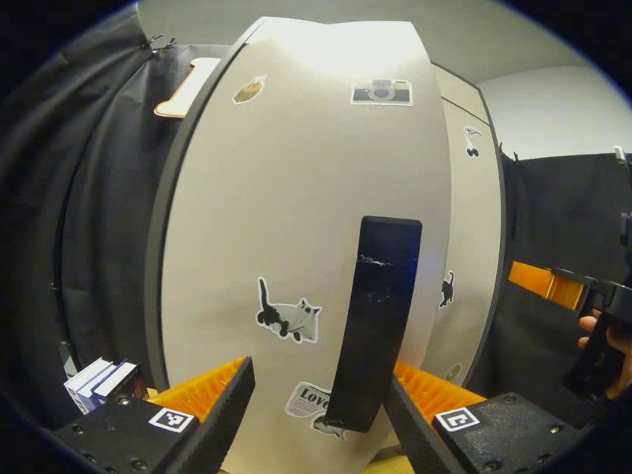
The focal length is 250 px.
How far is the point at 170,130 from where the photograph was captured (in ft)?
1.539

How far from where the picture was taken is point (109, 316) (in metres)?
0.406

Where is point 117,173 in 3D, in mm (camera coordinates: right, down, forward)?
(-469, -185, 419)

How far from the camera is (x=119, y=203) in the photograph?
0.429 metres

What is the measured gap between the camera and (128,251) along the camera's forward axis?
441mm

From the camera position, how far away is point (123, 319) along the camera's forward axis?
426 mm

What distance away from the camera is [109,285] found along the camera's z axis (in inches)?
16.28

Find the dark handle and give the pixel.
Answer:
(378, 320)

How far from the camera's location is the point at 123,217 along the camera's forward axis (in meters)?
0.435

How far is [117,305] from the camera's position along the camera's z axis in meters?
0.422
